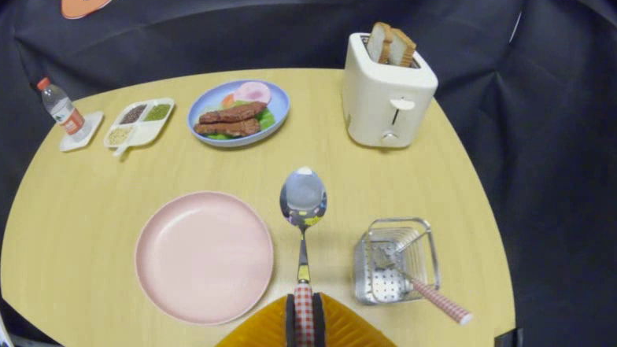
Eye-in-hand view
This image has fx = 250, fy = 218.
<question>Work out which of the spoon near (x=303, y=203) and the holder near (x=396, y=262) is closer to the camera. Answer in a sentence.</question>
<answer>Pretty sure it's the spoon.</answer>
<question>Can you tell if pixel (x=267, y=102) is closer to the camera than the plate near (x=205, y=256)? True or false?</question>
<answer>false</answer>
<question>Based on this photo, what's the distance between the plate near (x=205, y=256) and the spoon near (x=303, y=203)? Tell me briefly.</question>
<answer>Approximately 212 mm.</answer>
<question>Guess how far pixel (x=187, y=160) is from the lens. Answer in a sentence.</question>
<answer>I'd estimate 421 mm.</answer>
